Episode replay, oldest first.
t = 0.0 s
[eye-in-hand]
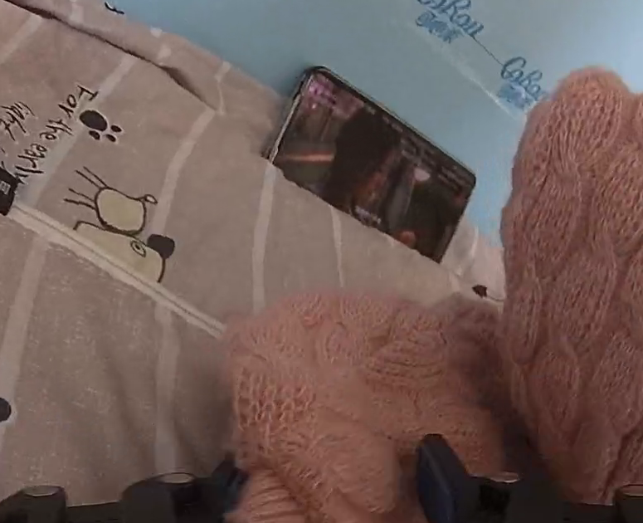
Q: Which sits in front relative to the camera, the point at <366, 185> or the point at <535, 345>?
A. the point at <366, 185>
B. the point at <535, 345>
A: B
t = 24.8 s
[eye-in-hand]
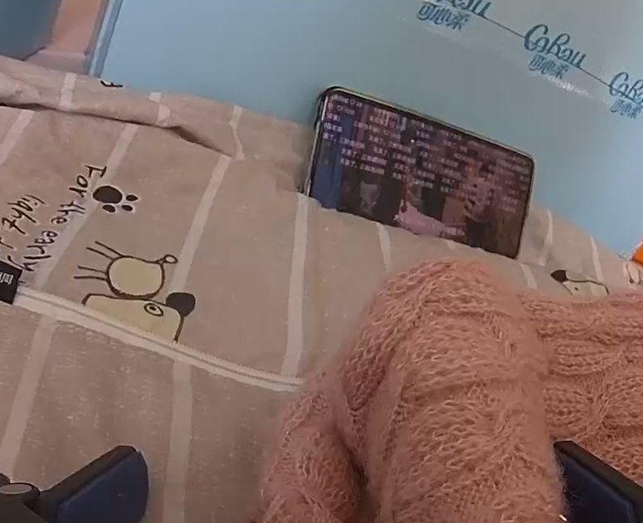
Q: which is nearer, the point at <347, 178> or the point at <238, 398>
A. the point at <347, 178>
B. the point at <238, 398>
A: B
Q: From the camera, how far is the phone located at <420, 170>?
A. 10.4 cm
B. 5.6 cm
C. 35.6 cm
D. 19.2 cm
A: C
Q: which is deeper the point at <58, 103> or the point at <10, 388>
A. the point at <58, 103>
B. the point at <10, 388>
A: A
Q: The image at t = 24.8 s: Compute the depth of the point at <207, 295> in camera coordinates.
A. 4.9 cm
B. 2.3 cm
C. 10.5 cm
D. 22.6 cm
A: D
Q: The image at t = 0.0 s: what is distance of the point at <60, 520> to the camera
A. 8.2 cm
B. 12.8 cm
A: A
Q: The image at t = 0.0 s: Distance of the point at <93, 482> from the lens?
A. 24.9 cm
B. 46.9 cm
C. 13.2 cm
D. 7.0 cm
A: C
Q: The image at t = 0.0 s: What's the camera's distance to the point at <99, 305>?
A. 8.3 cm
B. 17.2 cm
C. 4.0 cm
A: B
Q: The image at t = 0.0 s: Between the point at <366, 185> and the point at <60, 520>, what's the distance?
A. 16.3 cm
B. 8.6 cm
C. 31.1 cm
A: C
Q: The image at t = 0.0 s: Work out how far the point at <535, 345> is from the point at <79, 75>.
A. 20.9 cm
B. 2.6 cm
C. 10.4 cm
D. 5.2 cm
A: A
